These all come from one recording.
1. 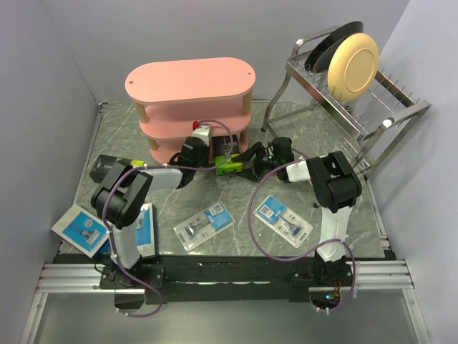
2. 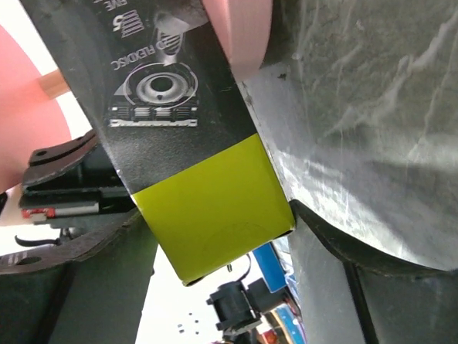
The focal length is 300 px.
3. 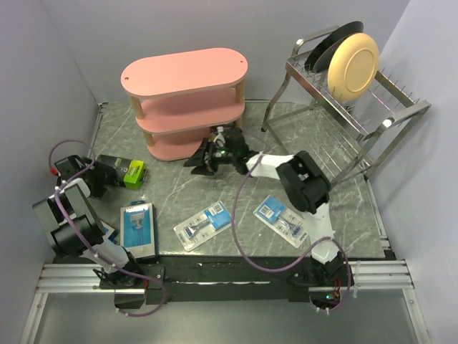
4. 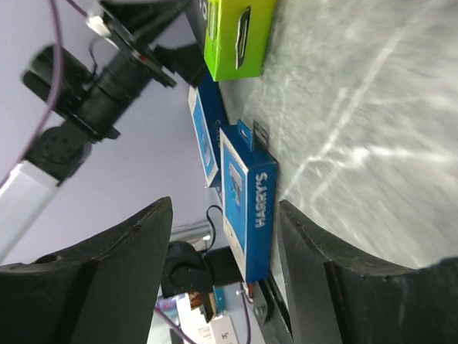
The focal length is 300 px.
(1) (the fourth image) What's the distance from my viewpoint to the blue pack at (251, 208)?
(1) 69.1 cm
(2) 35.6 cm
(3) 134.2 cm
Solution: 2
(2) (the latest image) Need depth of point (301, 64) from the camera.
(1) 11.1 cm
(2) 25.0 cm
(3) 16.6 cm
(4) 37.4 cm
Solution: 2
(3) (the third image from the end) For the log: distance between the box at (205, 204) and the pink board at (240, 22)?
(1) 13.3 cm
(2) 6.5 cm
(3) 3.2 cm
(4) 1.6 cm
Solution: 2
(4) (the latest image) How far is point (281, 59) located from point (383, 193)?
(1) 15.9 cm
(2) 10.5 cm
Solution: 1
